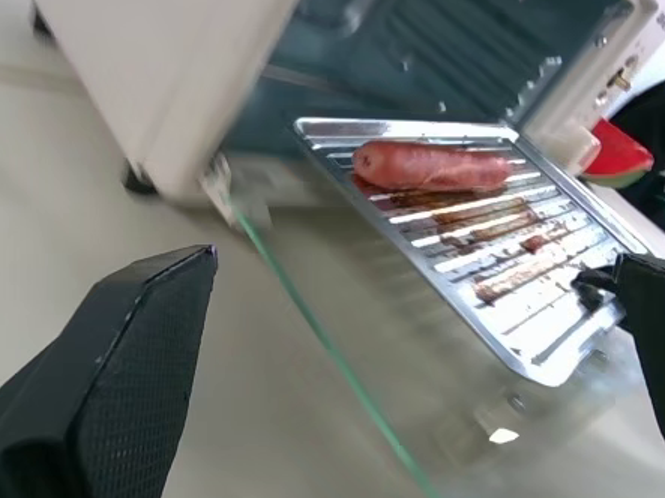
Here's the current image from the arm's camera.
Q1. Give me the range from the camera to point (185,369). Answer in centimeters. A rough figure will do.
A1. around 9 centimeters

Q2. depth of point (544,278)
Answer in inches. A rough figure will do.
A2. around 12 inches

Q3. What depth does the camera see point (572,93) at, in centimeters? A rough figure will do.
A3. around 42 centimeters

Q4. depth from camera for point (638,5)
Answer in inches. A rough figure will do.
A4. around 14 inches

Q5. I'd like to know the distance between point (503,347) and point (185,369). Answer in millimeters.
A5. around 156 millimeters

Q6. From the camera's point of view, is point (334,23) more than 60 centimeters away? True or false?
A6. false

